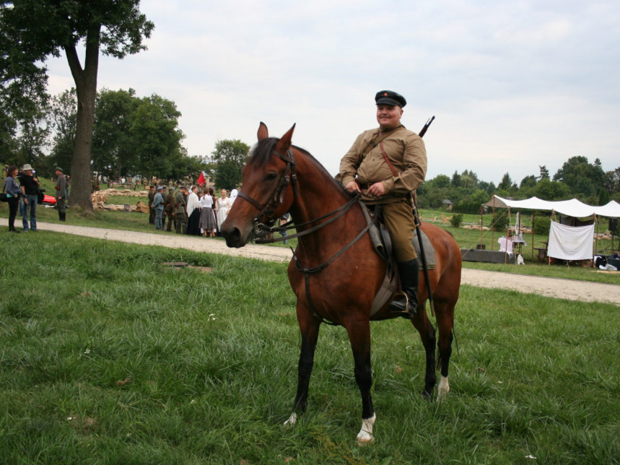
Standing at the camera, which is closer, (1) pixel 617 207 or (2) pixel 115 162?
(1) pixel 617 207

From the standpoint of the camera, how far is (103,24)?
73.8 ft

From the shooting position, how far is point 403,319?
7.78 meters

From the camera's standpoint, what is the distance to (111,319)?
639 cm

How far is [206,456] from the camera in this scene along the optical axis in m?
3.52

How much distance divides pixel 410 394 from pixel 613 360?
3.23 metres

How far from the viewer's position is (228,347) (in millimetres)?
5275

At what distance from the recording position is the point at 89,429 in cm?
370

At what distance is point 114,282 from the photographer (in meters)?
8.36

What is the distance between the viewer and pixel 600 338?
7034 millimetres

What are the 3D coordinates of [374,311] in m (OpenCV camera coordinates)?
(0.59, 0.73, 4.28)

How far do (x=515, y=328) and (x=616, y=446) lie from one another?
12.0 feet

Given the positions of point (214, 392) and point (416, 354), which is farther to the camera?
point (416, 354)

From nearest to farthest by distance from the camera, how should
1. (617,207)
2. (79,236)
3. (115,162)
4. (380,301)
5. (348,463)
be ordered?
(348,463), (380,301), (79,236), (617,207), (115,162)

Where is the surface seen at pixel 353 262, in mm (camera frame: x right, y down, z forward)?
(374, 257, 4003)

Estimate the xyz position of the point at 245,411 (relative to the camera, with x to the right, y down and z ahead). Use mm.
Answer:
(-563, 1565, 4133)

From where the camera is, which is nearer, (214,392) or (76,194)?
(214,392)

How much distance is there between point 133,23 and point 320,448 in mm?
24196

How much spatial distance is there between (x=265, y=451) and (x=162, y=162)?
62.1 metres

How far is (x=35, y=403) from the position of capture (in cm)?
393

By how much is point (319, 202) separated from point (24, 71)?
23762 millimetres

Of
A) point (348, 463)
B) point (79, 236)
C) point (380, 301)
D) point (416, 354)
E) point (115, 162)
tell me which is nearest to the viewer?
point (348, 463)

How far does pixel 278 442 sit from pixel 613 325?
22.3 feet
